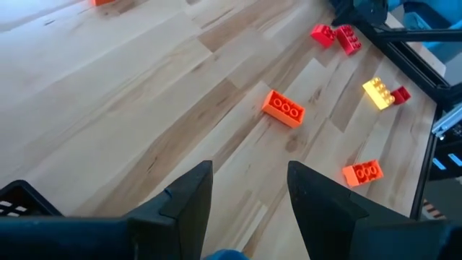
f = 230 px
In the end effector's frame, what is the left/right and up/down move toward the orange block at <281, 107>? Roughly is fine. right 7 cm, down 4 cm
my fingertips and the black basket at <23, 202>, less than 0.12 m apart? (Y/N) N
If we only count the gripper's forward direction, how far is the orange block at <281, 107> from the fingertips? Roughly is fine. ~27 cm
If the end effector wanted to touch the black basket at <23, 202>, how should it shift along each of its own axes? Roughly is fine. left 20 cm, down 8 cm, forward 8 cm
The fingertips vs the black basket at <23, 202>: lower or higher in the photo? higher
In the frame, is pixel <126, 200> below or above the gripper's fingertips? below
